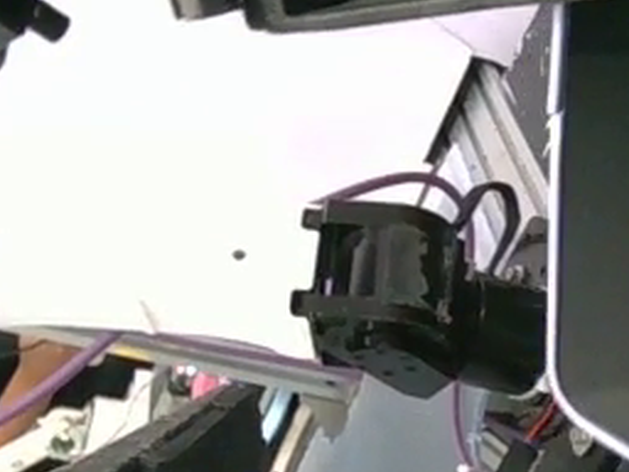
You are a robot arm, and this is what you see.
lens-to-surface at x=598, y=99 distance - 0.219m.
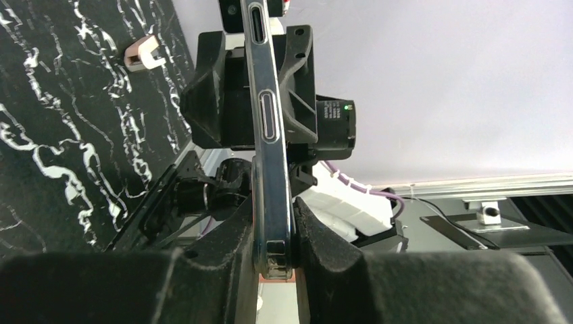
lens-to-surface at x=437, y=48 distance - 0.562m.
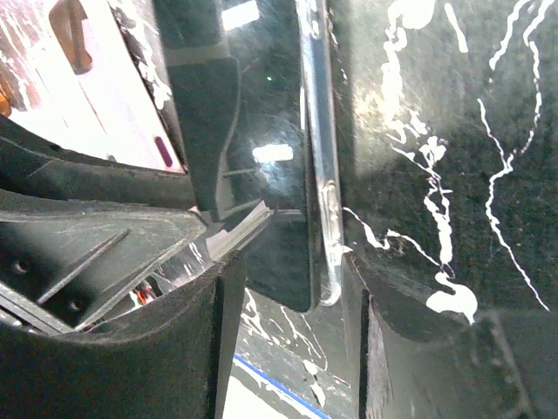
lens-to-surface at x=149, y=202 distance - 0.212m.
